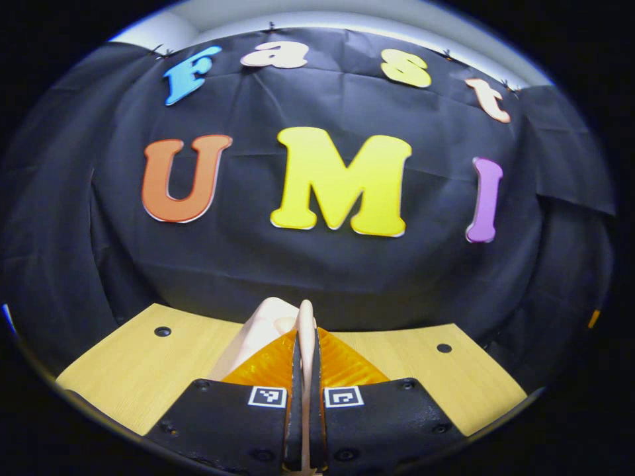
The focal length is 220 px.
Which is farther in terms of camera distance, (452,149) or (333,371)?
(452,149)

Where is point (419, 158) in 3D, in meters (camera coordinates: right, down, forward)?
(0.272, -0.240, 0.474)

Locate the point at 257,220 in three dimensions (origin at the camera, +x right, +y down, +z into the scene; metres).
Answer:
(-0.140, -0.047, 0.476)

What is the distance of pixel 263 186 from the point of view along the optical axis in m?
0.468

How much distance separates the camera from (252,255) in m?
0.487

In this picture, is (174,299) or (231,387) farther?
(174,299)

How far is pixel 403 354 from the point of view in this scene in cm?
44.0

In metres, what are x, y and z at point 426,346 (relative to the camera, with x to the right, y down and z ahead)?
(0.317, 0.351, 0.466)

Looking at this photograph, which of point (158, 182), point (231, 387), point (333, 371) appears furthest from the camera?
point (158, 182)

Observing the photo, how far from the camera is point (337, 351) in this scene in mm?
104

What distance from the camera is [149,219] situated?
0.462 metres

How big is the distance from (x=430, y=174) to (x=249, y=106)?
53.1 centimetres

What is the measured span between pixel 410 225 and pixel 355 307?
0.279m

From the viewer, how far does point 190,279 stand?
19.32 inches

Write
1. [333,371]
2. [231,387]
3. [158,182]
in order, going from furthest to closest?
1. [158,182]
2. [333,371]
3. [231,387]

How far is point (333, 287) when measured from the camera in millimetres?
507

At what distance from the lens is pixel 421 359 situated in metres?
0.413

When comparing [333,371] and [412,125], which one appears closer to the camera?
[333,371]

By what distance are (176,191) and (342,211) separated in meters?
0.441

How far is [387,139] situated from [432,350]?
0.659 m

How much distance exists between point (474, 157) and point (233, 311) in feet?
2.930

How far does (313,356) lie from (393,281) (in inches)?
18.30

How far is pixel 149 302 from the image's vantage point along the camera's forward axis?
1.694 ft
